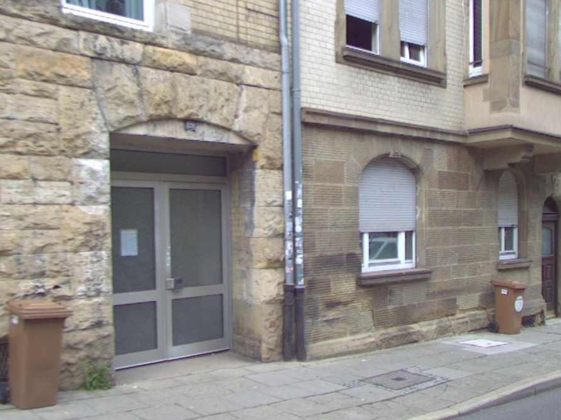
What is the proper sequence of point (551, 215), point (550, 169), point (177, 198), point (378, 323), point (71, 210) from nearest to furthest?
1. point (71, 210)
2. point (177, 198)
3. point (378, 323)
4. point (550, 169)
5. point (551, 215)

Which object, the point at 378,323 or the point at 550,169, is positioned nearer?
the point at 378,323

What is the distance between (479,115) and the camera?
10.7 metres

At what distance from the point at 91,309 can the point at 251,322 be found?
2426 mm

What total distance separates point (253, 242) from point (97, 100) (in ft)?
8.78

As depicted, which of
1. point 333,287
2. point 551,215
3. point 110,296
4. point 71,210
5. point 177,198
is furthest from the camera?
point 551,215

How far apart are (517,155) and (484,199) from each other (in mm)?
920

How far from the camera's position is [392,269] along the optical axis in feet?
30.6

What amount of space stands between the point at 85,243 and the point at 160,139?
5.58 ft

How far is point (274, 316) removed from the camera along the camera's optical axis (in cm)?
789

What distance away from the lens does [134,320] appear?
287 inches

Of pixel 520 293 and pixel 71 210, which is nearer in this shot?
pixel 71 210

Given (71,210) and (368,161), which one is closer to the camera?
(71,210)

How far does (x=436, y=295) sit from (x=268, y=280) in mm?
3594

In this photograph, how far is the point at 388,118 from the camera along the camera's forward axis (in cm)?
921

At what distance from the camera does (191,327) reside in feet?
25.9

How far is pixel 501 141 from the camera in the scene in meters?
11.0

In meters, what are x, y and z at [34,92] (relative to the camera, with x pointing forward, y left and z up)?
(5.90, 2.36, 1.09)

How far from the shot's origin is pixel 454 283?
34.6ft

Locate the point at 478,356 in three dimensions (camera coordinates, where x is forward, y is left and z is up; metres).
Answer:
(8.57, -2.73, -1.96)

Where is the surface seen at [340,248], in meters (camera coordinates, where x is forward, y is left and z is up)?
(8.60, -0.82, -0.52)

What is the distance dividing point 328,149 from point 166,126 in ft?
8.17

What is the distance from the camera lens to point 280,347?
7.98m
